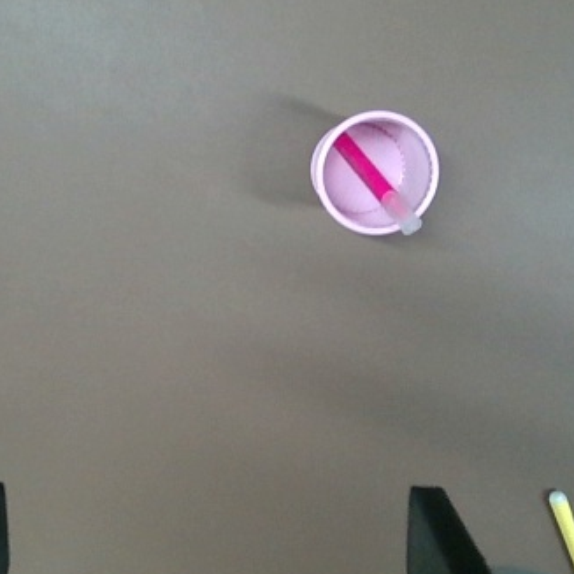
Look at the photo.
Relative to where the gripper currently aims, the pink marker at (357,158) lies 4 inches to the right and 5 inches up.
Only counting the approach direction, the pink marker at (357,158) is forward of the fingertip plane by 16 inches.
